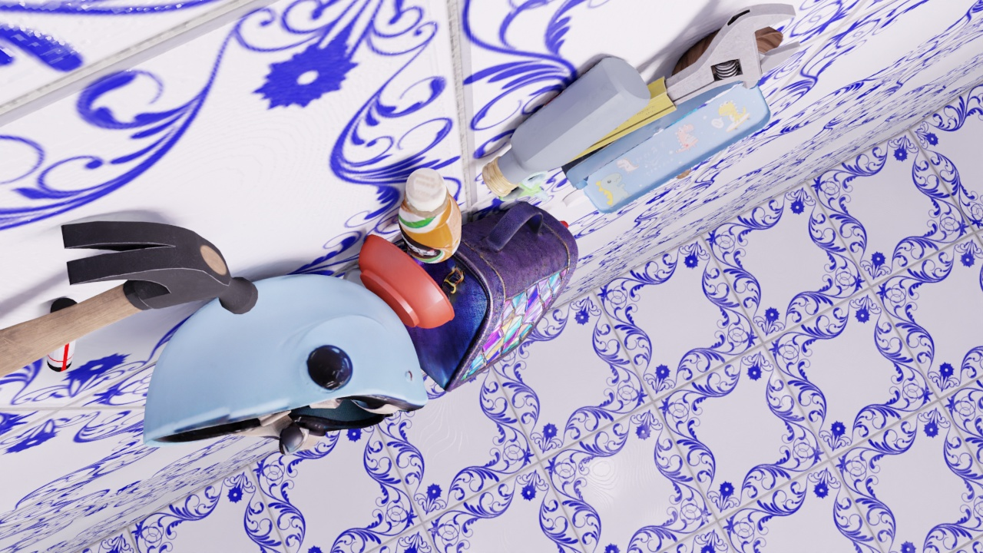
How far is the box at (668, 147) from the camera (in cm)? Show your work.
Edge pixels: (583, 193), (761, 93)
Physical size: about 21.2 cm
Size in the image = sqrt((761 - 583)^2 + (193 - 93)^2) = 204 px
Focal length: about 700 px
Depth = focal length * physical size / size in the image = 700 * 21.2 / 204 = 72.7 cm
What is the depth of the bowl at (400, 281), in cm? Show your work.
Edge pixels: (366, 237), (452, 319)
Physical size: about 12.1 cm
Size in the image = sqrt((452 - 366)^2 + (319 - 237)^2) = 119 px
Depth = focal length * physical size / size in the image = 700 * 12.1 / 119 = 71.2 cm
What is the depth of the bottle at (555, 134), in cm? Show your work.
Edge pixels: (488, 188), (637, 70)
Physical size: about 16.9 cm
Size in the image = sqrt((637 - 488)^2 + (188 - 70)^2) = 190 px
Depth = focal length * physical size / size in the image = 700 * 16.9 / 190 = 62.3 cm
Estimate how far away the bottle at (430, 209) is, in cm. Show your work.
Edge pixels: (414, 170), (443, 261)
Physical size: about 8.7 cm
Size in the image = sqrt((443 - 414)^2 + (261 - 170)^2) = 96 px
Depth = focal length * physical size / size in the image = 700 * 8.7 / 96 = 63.4 cm
